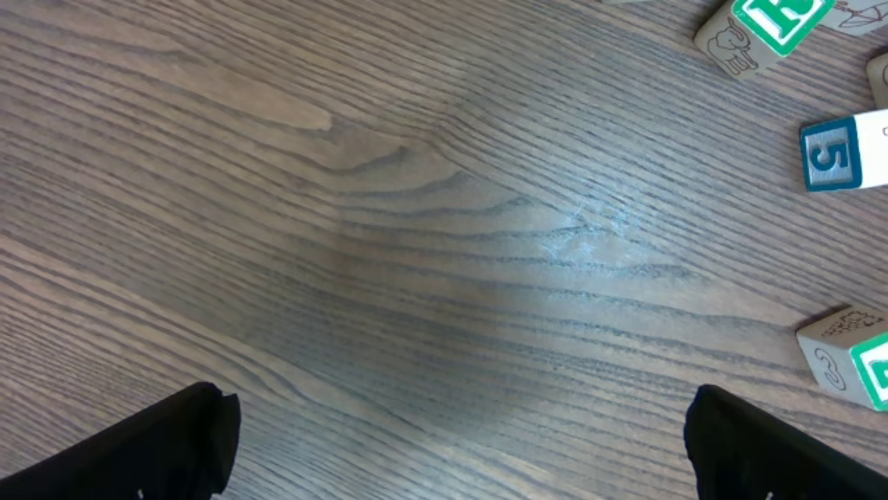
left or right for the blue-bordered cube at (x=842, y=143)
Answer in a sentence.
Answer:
To bring the tool in line with the blue-bordered cube at (x=842, y=143), nudge it right.
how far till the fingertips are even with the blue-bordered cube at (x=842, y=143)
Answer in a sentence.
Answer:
Only counting the approach direction, the blue-bordered cube at (x=842, y=143) is forward of the fingertip plane by 116 mm.
